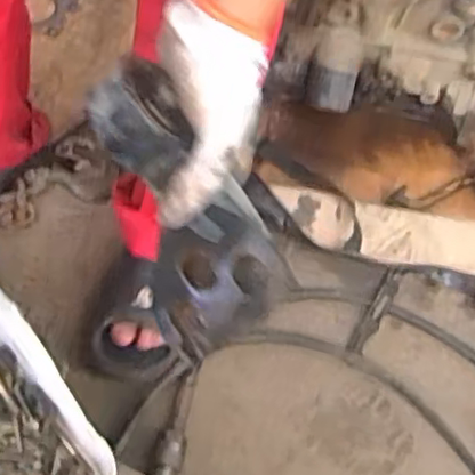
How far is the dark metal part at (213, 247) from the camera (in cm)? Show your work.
Edge pixels: (129, 57), (135, 373)
Physical size ~ 21.8 cm
Apparent size = sqrt((135 - 129)**2 + (373 - 57)**2) = 316 px
Focal length ~ 720 px
Depth = focal length * physical size / apparent size = 720 * 21.8 / 316 = 49.7 cm
